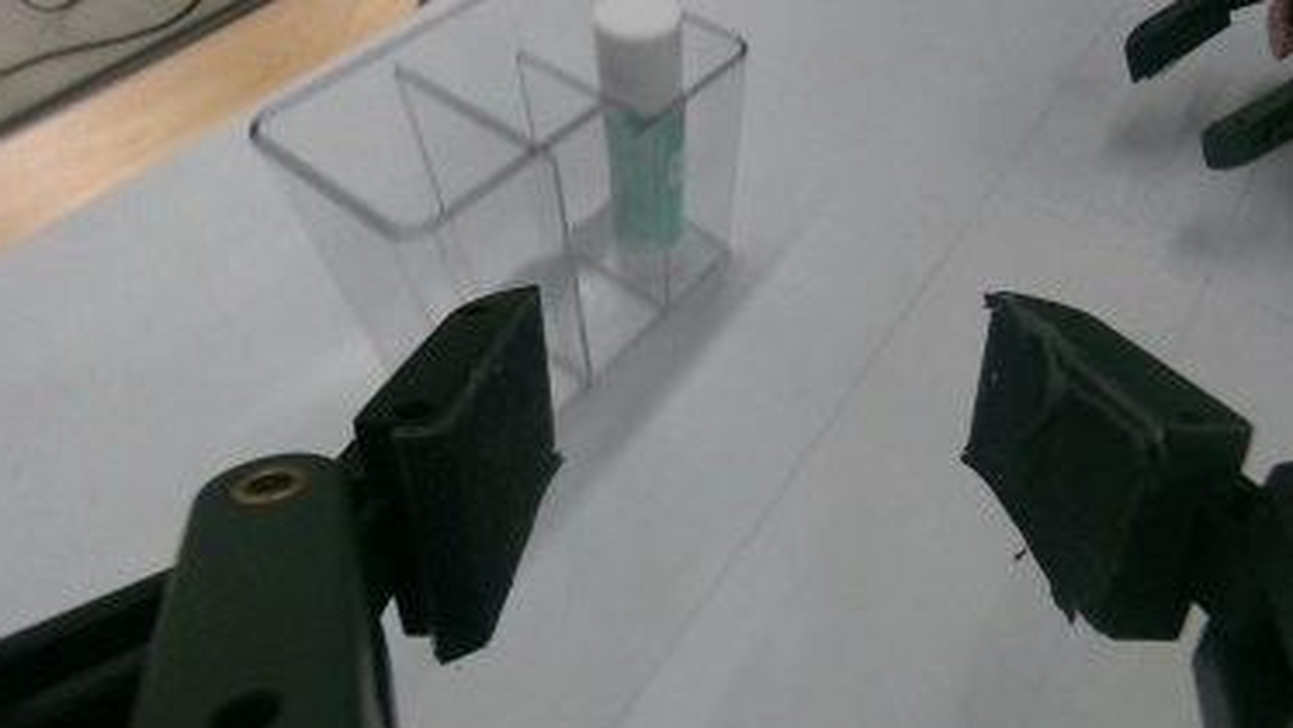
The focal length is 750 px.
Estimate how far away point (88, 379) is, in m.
0.262
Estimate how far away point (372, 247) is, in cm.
17.8
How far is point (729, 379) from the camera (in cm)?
26.4
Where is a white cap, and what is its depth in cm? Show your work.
Location: (649, 81)
Edge pixels: (597, 57), (681, 57)
Span in pixels = 681 − 597 = 84 px
Physical span ≈ 2.4 cm
Distance from the camera = focal length × physical span / span in pixels = 750 × 2.4 / 84 = 21.4 cm
